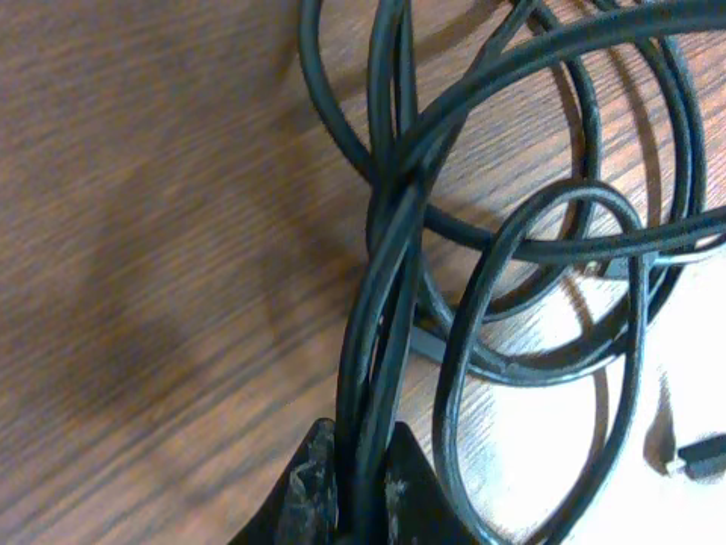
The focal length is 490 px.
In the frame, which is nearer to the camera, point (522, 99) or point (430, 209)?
point (430, 209)

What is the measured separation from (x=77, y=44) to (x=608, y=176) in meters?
0.18

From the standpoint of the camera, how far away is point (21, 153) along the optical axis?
105mm

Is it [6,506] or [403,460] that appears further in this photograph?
[6,506]

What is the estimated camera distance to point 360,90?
14.3cm

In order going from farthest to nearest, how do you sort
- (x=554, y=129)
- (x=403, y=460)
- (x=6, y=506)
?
(x=554, y=129)
(x=6, y=506)
(x=403, y=460)

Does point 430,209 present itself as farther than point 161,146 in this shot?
Yes

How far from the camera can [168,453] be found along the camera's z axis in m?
0.11

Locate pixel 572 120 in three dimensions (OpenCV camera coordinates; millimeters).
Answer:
(79, -57, 183)

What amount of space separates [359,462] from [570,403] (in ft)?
0.38

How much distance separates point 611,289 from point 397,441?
0.14 m

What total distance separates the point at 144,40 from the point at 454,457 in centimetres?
13.6

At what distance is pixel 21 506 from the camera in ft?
0.33

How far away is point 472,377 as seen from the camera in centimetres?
15.4

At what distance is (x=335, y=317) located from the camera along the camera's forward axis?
0.442 feet

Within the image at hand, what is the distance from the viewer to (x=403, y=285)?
9.9cm

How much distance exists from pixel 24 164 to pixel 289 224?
6.0 cm

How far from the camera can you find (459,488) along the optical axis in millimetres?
143

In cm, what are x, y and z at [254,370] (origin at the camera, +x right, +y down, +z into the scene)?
(-2.7, 2.5, 12.4)

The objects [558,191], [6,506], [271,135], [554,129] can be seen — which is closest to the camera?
[6,506]

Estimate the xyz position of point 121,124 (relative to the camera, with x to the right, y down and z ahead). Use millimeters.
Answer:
(-56, -34, 115)

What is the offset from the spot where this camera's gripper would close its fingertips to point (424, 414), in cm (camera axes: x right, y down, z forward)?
(1.8, 0.8, 5.0)

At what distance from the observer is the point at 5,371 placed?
0.332 feet

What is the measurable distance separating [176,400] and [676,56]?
23.2cm

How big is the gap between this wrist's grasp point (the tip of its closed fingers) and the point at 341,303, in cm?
4.8

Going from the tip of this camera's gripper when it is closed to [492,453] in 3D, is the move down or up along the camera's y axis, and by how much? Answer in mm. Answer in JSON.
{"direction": "down", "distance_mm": 24}

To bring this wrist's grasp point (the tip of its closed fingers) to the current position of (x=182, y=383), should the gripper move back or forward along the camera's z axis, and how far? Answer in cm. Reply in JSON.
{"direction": "forward", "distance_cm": 2.1}
